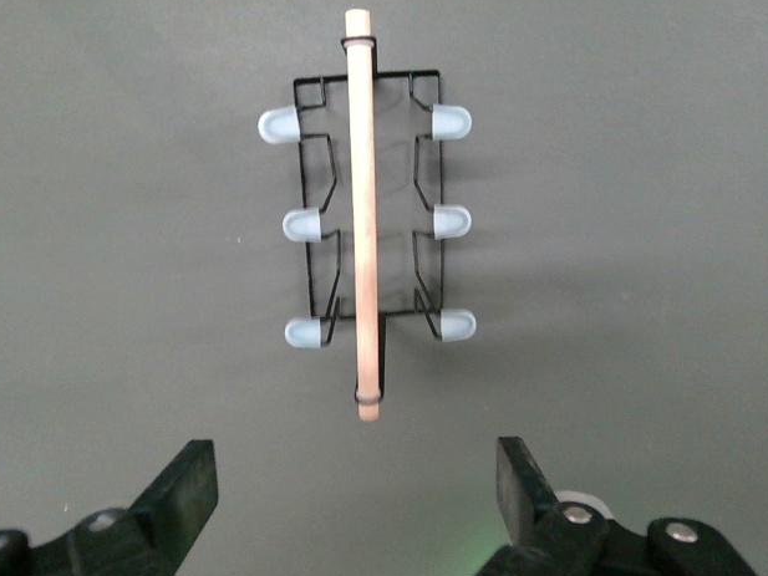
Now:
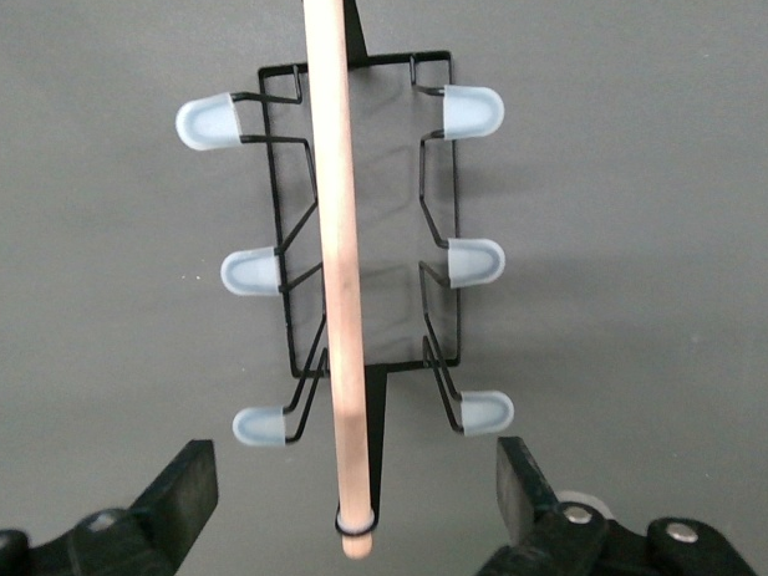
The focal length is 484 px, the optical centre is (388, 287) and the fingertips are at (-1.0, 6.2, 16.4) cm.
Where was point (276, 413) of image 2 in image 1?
[315, 322]
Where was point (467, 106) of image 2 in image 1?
[448, 118]
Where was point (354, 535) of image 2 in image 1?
[367, 403]
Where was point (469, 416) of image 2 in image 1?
[446, 327]
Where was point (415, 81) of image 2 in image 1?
[412, 92]
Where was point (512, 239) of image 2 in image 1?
[483, 214]
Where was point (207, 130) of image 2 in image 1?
[278, 130]
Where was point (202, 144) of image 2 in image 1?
[274, 140]
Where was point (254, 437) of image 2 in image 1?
[299, 340]
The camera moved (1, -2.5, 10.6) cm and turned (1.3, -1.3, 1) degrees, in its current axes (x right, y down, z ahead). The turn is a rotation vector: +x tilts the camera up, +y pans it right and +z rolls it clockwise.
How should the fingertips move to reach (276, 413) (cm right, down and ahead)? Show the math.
In image 1: (315, 322)
Lens distortion: small
Without the rotation = (315, 322) rotated by (-1.3, 1.3, -1) degrees = (327, 334)
Disparity in y = 334 - 413 = -79 px
Pixels from centre = 334 - 287 = 47 px
Depth = (focal length * move down - pixels from centre * move ahead) / disparity = (484 * (-2.5) - 47 * 10.6) / (-79) = (-1210 - 498.2) / (-79) = -1708.2 / (-79) = 21.6 cm
Right of the camera = (x - centre x) * depth / focal length = (276 - 388) * 21.6 / 484 = -5.0 cm
Down from the camera = (y - centre y) * depth / focal length = (413 - 287) * 21.6 / 484 = 5.6 cm
From the fingertips = (right, down, depth) - fingertips = (-5.0, 5.6, 21.6) - (-1.0, 6.2, 16.4) = (-4.0, -0.6, 5.2) cm
Between the fingers? no
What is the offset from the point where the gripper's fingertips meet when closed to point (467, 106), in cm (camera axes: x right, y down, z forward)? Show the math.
In image 1: (448, 118)
Lens distortion: small
Without the rotation = (448, 118) rotated by (-1.3, 1.3, -1) degrees = (456, 129)
Disparity in y = 129 - 106 = 23 px
Pixels from centre = 129 - 287 = -158 px
Depth = (focal length * move down - pixels from centre * move ahead) / disparity = (484 * (-2.5) - (-158) * 10.6) / 23 = (-1210 - (-1674.8)) / 23 = 464.8 / 23 = 20.2 cm
Right of the camera = (x - centre x) * depth / focal length = (467 - 388) * 20.2 / 484 = 3.3 cm
Down from the camera = (y - centre y) * depth / focal length = (106 - 287) * 20.2 / 484 = -7.6 cm
From the fingertips = (right, down, depth) - fingertips = (3.3, -7.6, 20.2) - (-1.0, 6.2, 16.4) = (4.3, -13.8, 3.8) cm
Between the fingers? no
